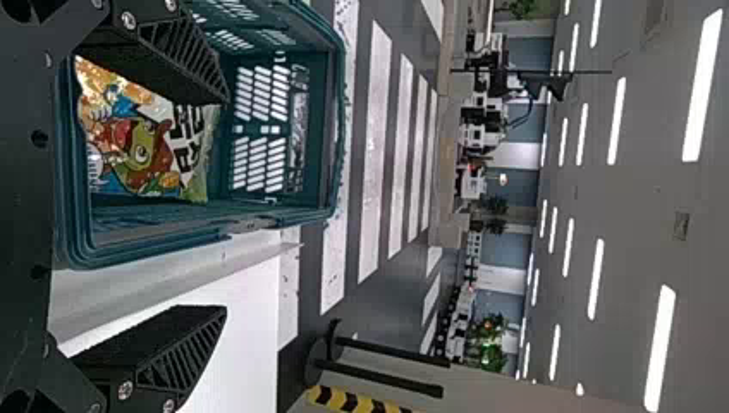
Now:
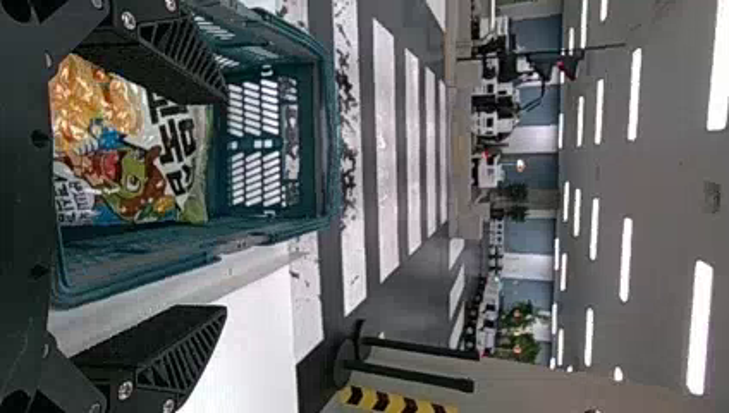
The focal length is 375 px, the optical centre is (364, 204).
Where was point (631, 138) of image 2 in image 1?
[611, 162]
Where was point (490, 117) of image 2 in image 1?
[478, 130]
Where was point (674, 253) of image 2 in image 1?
[642, 276]
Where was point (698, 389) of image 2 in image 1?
[653, 407]
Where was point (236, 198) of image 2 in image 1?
[237, 182]
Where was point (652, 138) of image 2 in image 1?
[630, 164]
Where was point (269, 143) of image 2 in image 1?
[276, 129]
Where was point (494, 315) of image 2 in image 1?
[465, 325]
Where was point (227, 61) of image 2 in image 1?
[243, 42]
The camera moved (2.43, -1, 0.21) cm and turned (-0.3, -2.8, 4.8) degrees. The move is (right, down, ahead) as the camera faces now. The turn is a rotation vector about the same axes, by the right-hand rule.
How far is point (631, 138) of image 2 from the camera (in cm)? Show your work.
Match in image 1: (611, 162)
Lens distortion: small
Corrected for the turn = (611, 162) rotated by (0.3, 2.8, -4.8) degrees = (634, 137)
Parallax in x = 634 - 631 = 3 px, too small to triangulate
Depth ~ 540.6 cm
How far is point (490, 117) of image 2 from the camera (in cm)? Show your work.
Match in image 1: (478, 130)
Lens distortion: small
Corrected for the turn = (478, 130) rotated by (0.3, 2.8, -4.8) degrees = (492, 117)
Parallax in x = 492 - 490 = 2 px, too small to triangulate
Depth ~ 874.8 cm
